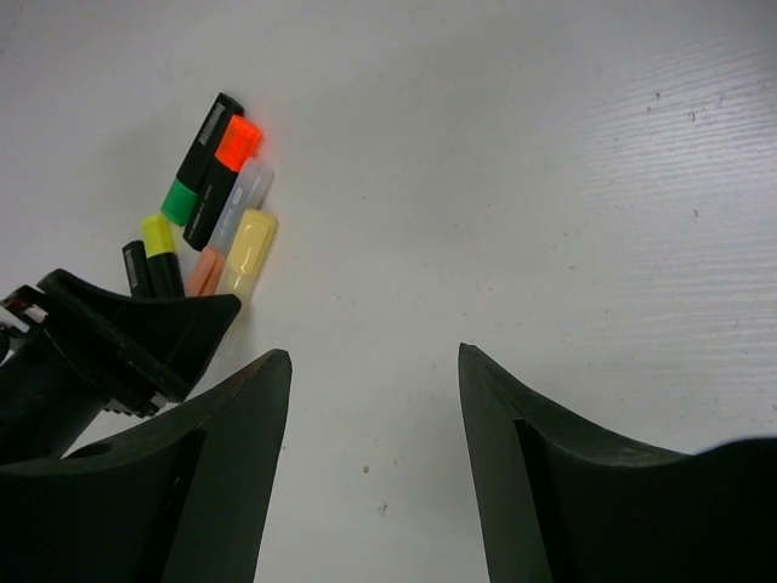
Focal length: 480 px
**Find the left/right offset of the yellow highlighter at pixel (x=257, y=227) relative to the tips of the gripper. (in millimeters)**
85 mm to the left

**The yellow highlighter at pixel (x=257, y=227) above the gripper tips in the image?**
Yes

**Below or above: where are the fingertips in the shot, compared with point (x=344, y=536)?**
Above

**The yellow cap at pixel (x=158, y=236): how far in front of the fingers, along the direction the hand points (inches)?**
About 7.9 in

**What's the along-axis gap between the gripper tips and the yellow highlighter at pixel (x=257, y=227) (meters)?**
About 0.167 m

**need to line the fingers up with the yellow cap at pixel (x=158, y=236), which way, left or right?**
Left

